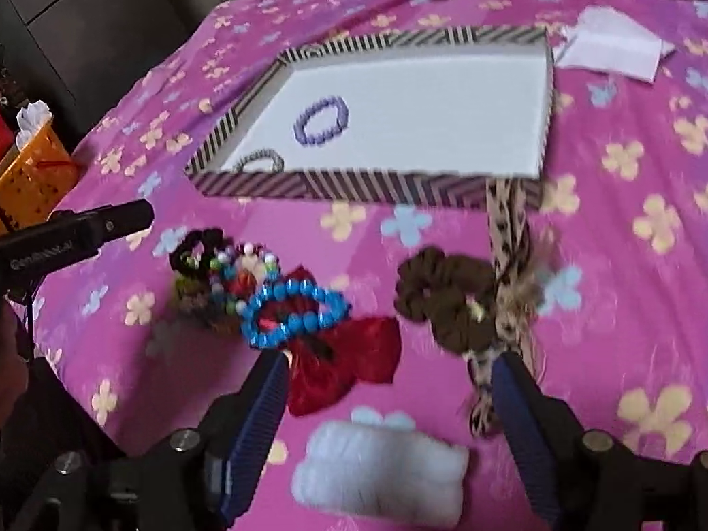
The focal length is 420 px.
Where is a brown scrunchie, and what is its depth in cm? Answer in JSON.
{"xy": [437, 284], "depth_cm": 23.6}
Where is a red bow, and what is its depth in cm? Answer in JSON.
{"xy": [361, 348], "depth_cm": 24.3}
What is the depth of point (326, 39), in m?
0.55
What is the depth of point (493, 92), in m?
0.37
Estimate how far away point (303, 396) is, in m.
0.23
